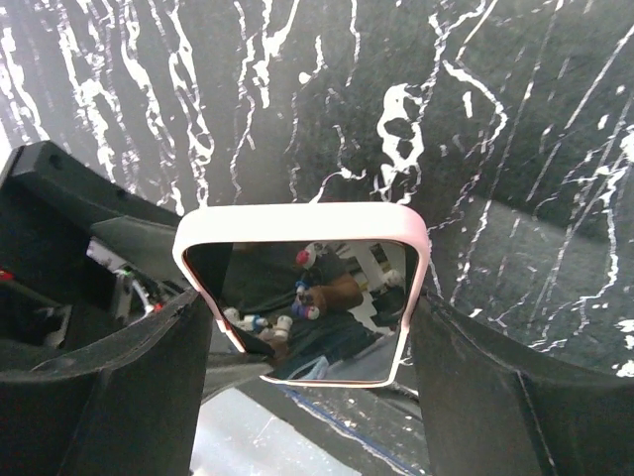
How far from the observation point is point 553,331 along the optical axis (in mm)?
198

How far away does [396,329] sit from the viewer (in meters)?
0.155

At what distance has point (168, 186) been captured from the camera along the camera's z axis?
1.115ft

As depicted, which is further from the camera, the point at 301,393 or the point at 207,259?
the point at 301,393

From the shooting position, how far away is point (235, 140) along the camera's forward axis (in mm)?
268

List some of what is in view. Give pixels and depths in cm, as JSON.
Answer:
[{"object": "dark reflecting screen", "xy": [317, 297], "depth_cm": 14.9}, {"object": "pink phone case", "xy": [297, 216], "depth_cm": 11.4}]

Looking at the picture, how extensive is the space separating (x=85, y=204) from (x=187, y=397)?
0.369 feet

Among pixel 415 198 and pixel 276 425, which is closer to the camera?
pixel 415 198

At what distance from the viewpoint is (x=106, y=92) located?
330 mm

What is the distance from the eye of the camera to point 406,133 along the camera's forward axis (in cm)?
19.6

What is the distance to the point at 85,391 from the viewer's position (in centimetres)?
6.3

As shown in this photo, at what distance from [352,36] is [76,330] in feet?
0.628

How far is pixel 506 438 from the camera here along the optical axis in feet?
0.240

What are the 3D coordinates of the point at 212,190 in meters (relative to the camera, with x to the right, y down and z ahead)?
(-0.083, -0.040, 0.307)

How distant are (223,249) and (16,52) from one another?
42.8cm

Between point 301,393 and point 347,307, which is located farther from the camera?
point 301,393

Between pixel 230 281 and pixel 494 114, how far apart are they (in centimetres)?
13.3

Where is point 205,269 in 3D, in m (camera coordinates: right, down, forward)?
(-0.037, 0.009, 0.130)
